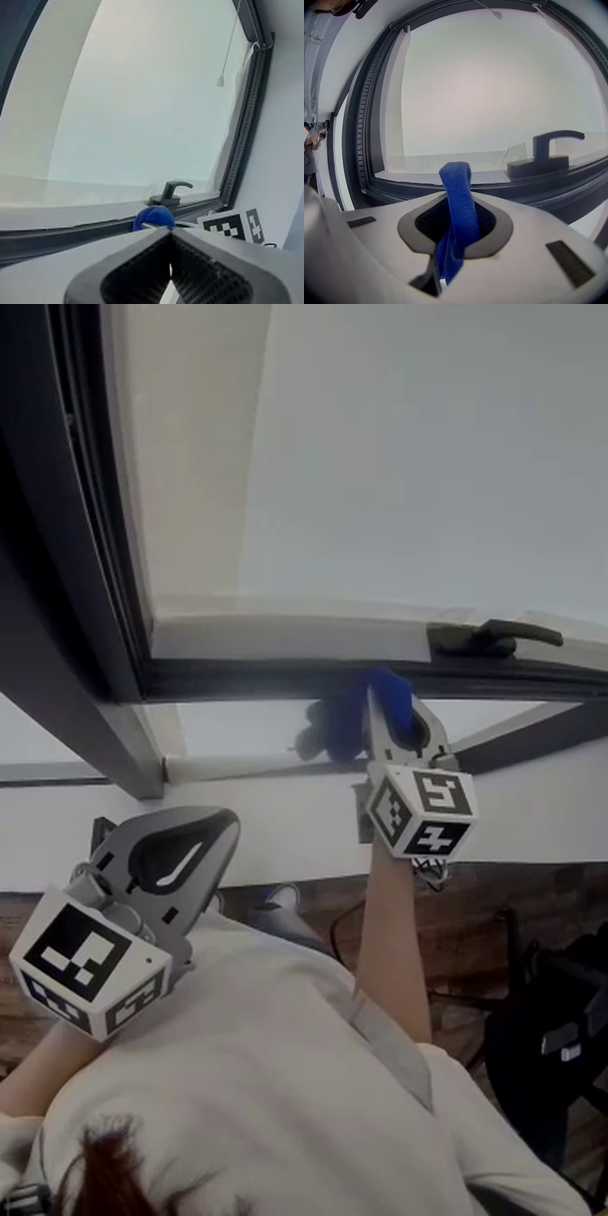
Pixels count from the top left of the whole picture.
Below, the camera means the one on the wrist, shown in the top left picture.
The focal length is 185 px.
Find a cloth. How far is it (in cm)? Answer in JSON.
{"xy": [154, 218], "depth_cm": 31.0}
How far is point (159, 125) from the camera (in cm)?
41.8
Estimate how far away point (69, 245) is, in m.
0.217
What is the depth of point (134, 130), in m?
0.363
